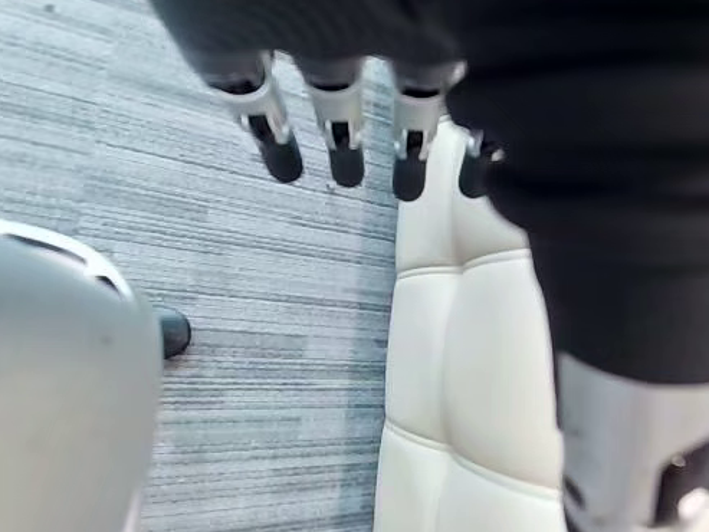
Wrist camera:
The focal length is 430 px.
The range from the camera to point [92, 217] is 522 millimetres.
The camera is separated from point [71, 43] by 539 millimetres.
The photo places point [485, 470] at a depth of 362 millimetres.
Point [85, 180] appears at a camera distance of 525 millimetres.
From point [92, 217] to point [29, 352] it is 405 millimetres.
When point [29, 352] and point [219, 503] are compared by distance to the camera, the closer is point [29, 352].
